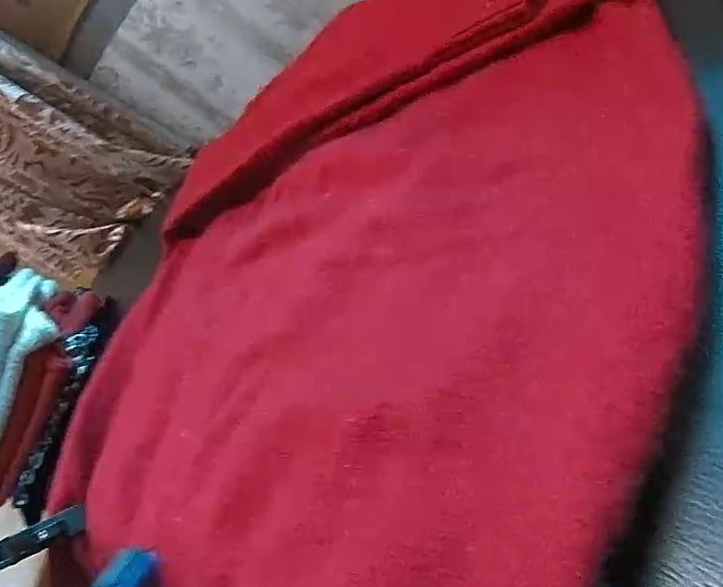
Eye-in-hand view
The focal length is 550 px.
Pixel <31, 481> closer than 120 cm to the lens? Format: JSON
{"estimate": true}

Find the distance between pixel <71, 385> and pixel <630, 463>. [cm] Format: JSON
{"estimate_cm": 60.3}

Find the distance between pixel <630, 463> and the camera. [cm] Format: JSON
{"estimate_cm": 10.5}

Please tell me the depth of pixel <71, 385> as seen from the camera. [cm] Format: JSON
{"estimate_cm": 56.0}

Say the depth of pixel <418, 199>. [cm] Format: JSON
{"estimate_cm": 22.2}

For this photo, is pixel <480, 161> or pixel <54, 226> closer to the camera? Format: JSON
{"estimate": "pixel <480, 161>"}

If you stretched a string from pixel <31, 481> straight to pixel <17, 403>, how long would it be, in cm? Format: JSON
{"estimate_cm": 9.9}

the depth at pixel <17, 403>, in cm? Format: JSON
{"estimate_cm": 53.1}

